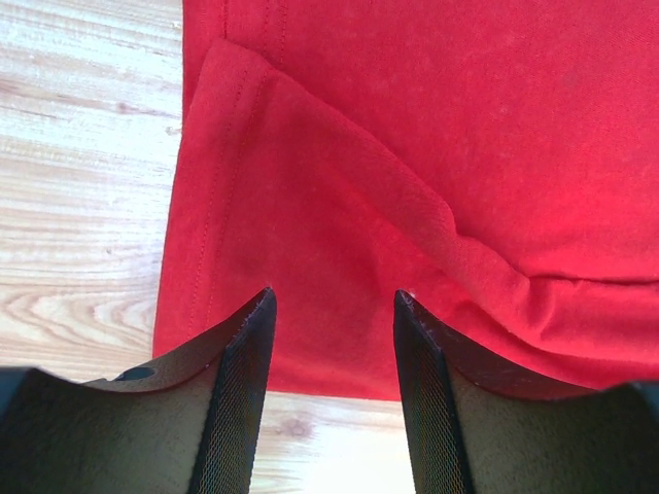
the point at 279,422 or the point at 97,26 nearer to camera the point at 97,26
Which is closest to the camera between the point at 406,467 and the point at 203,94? the point at 203,94
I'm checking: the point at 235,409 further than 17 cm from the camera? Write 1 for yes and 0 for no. 0
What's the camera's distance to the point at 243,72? approx. 13.2 cm
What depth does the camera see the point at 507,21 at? approx. 14.6 cm
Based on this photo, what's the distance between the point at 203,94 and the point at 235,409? approx. 10.0 cm
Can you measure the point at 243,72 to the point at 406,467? approx. 20.6 cm
